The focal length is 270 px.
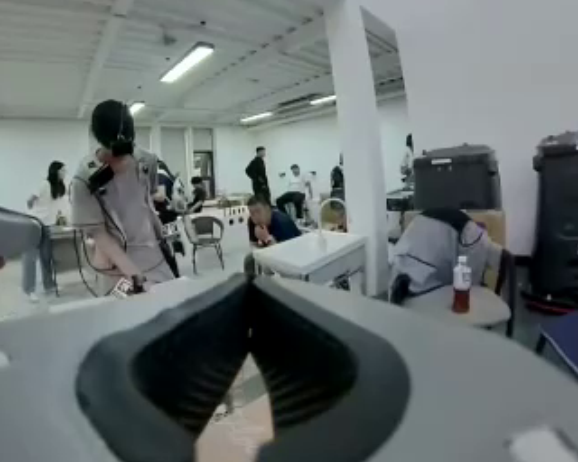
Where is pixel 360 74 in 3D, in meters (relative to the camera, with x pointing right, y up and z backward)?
(0.564, 1.109, -1.758)

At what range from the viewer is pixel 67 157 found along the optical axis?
4005 mm

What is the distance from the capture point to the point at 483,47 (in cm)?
172.9

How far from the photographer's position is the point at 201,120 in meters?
4.667

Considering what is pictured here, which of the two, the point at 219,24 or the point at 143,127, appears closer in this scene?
the point at 219,24

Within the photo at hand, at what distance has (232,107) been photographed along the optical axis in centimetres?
479.2

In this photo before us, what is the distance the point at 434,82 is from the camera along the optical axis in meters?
2.112

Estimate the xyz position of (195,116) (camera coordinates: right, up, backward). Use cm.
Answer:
(-176.1, 211.5, -459.8)

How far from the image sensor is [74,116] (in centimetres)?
380.2

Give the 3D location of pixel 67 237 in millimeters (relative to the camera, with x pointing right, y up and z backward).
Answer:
(-2323, -222, -2427)

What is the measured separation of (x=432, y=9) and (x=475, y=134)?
1.229 m

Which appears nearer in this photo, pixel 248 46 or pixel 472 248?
pixel 472 248

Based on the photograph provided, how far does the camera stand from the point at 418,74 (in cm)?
218.8

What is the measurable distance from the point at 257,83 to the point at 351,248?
3.468 meters

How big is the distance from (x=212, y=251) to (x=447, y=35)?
12.861ft

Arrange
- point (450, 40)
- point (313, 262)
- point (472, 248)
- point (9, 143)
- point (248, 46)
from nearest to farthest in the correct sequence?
point (472, 248), point (313, 262), point (450, 40), point (248, 46), point (9, 143)

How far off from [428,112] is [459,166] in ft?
3.064

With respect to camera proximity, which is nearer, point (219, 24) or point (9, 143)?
point (219, 24)

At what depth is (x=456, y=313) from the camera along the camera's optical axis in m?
1.046

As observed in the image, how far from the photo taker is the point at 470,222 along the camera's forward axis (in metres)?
1.235

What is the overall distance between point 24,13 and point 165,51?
5.262ft

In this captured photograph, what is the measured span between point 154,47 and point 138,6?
2.805 ft

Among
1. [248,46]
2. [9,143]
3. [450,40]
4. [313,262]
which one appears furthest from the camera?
[9,143]
